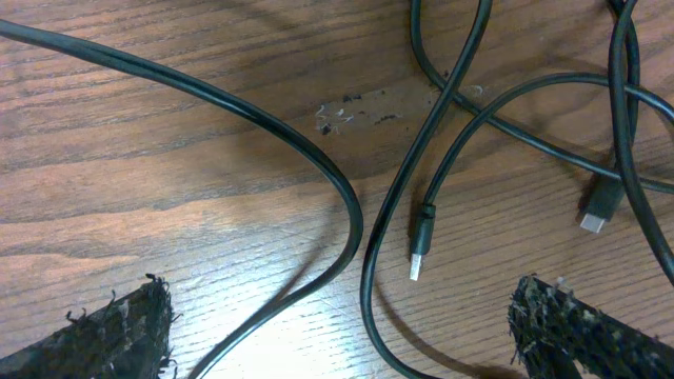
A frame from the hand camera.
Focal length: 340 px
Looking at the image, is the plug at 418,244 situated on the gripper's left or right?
Right, that's it.

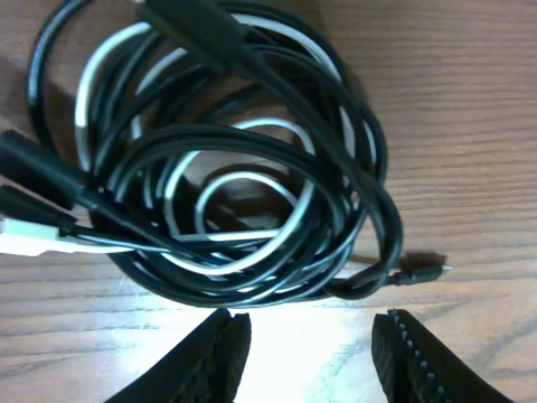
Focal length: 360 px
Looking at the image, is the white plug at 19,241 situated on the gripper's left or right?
Left, that's it.

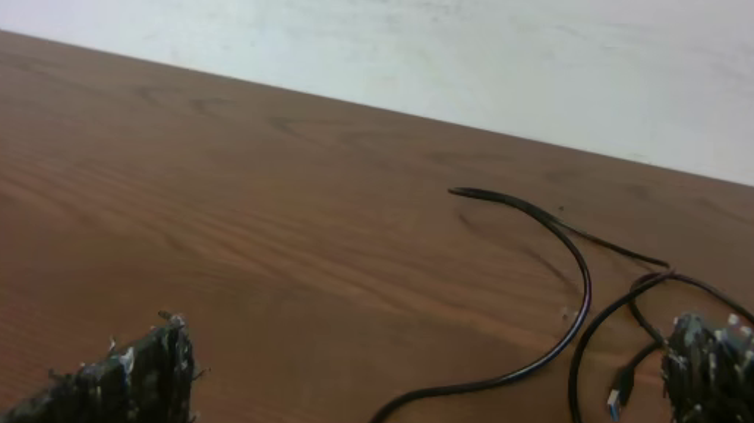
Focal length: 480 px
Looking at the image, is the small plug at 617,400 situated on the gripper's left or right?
Right, that's it.

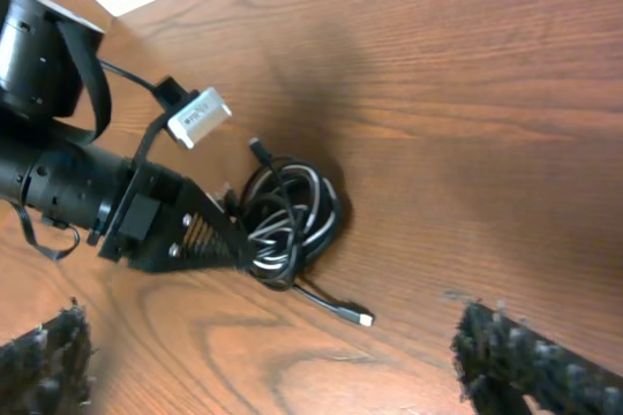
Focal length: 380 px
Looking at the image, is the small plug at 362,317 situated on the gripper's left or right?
Right, that's it.

